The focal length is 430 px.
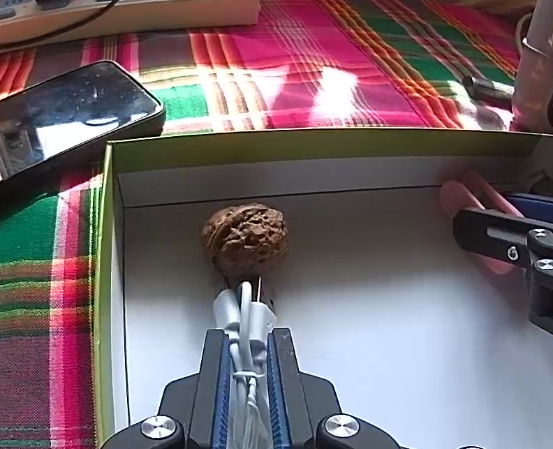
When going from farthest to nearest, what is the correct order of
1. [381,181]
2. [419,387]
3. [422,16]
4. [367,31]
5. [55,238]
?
[422,16], [367,31], [381,181], [55,238], [419,387]

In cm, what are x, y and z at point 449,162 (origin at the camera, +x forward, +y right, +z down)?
(18.7, 8.0, -2.9)

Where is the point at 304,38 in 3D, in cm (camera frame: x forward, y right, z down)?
(30.1, 2.2, -13.9)

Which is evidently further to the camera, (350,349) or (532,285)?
(350,349)

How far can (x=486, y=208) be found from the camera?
17.8 centimetres

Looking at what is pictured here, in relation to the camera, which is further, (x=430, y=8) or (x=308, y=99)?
(x=430, y=8)

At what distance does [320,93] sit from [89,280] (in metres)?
0.167

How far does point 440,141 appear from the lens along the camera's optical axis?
17.7 cm

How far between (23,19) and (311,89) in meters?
0.211

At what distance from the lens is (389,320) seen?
0.150m

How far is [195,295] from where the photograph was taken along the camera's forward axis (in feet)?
0.480

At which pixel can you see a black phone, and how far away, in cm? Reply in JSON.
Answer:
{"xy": [6, 144], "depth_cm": 17.3}

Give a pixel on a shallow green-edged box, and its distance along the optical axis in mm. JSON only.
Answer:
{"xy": [105, 248], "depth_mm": 117}

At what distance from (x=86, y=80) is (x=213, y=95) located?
7.2 centimetres

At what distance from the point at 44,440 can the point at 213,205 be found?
0.109 m

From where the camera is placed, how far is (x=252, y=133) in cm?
15.3

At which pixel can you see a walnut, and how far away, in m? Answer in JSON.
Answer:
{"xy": [246, 238], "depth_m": 0.138}

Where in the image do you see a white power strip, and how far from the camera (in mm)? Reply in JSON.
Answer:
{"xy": [98, 8], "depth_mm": 259}

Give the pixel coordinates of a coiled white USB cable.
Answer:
(246,316)

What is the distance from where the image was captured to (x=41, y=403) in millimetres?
114

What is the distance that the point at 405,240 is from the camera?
0.175 m

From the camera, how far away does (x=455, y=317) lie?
0.155 metres
